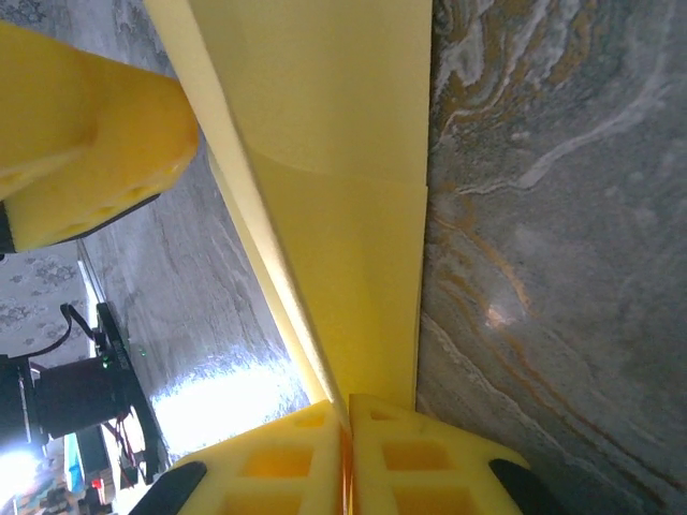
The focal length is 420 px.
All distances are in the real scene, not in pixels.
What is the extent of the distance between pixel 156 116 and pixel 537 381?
0.09 meters

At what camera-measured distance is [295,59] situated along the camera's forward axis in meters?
0.08

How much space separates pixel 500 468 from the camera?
60 mm

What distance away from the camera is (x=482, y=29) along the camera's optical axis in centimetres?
6.3

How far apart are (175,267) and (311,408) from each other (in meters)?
0.16

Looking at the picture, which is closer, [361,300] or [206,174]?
[361,300]

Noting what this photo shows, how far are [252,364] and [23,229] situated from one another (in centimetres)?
8.2

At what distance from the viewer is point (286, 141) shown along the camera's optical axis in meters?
0.08

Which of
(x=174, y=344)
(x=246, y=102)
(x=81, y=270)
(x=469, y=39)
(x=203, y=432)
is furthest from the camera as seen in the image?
(x=81, y=270)

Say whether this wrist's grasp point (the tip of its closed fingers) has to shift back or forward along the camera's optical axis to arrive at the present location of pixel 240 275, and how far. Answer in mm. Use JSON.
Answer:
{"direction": "forward", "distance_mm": 55}

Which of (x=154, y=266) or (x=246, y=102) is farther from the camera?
(x=154, y=266)

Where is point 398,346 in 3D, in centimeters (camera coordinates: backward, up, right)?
(-8.3, -1.7, 1.1)

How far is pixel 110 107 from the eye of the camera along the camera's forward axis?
9.2 centimetres

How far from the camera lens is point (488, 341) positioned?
7.0 centimetres

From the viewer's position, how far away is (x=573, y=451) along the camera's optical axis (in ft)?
0.20

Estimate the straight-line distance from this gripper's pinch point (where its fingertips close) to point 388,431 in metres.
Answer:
0.02

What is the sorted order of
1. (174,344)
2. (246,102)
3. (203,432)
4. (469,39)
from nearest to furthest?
(469,39) < (246,102) < (203,432) < (174,344)

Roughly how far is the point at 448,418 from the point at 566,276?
37 mm

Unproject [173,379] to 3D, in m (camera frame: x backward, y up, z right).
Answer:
(-0.255, -0.074, -0.105)

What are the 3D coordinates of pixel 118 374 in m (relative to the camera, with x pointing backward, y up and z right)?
(-0.386, -0.109, -0.210)

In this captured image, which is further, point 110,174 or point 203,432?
point 203,432

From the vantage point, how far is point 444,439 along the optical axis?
0.229 feet

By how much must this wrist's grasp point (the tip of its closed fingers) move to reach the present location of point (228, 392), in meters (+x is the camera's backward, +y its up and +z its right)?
(-0.085, -0.022, -0.051)

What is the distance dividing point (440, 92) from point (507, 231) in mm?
26

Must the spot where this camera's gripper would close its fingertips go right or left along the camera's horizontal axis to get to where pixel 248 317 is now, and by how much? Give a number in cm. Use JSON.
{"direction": "left", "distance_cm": 3.5}

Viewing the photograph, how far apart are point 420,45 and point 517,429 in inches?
2.59

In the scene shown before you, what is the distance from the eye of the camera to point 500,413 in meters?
0.07
